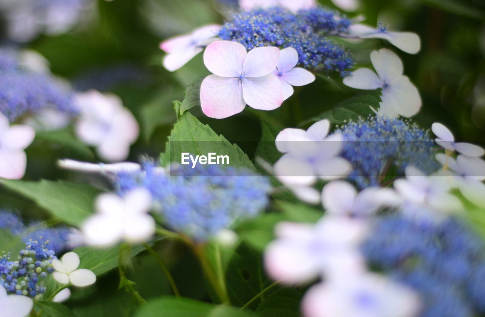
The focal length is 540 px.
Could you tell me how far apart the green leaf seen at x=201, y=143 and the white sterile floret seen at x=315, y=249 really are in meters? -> In the real scene, the green leaf seen at x=201, y=143 and the white sterile floret seen at x=315, y=249 are separated by 0.098 m, point to point.
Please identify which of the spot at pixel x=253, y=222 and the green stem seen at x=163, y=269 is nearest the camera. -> In this photo, of the spot at pixel x=253, y=222 and the green stem seen at x=163, y=269, the one closer to the camera is the spot at pixel x=253, y=222.
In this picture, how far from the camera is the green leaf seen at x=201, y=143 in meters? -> The camera is separated from the green leaf seen at x=201, y=143 by 0.280 m.
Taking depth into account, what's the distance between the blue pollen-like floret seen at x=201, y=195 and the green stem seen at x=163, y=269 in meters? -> The blue pollen-like floret seen at x=201, y=195 and the green stem seen at x=163, y=269 sit about 0.071 m from each other.
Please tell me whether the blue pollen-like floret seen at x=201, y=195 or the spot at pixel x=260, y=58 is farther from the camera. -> Depth comparison of the blue pollen-like floret seen at x=201, y=195 and the spot at pixel x=260, y=58: the farther is the spot at pixel x=260, y=58.
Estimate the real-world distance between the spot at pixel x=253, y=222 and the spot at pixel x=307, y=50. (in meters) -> The spot at pixel x=253, y=222 and the spot at pixel x=307, y=50 are 0.130 m apart.
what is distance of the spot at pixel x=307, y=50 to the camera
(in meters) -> Seen from the camera, the spot at pixel x=307, y=50 lies at a depth of 0.317 m.
